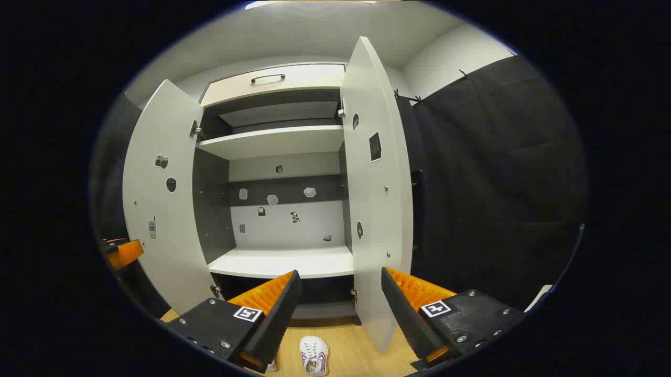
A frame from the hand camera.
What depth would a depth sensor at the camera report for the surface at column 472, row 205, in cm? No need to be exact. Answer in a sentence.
It's 68cm away.
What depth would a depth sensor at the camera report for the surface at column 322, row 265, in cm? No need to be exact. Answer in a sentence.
It's 44cm away.
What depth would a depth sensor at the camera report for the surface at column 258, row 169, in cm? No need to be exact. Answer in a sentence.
It's 62cm away.
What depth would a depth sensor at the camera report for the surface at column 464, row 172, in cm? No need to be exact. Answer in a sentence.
It's 74cm away.
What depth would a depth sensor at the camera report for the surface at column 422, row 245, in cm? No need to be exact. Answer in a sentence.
It's 87cm away.
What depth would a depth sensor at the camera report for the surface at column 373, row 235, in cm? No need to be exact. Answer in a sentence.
It's 24cm away.
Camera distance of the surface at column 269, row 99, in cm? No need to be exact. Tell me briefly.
Roughly 43cm.
